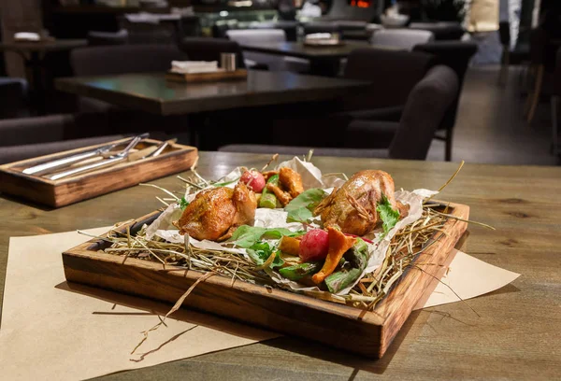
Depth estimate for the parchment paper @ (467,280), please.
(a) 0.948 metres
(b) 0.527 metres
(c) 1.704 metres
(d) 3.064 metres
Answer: a
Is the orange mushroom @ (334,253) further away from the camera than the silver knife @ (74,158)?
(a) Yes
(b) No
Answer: b
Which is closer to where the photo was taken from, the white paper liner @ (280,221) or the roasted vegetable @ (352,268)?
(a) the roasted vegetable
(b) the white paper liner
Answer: a
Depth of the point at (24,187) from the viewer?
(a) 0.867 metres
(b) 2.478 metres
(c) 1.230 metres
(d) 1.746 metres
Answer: c
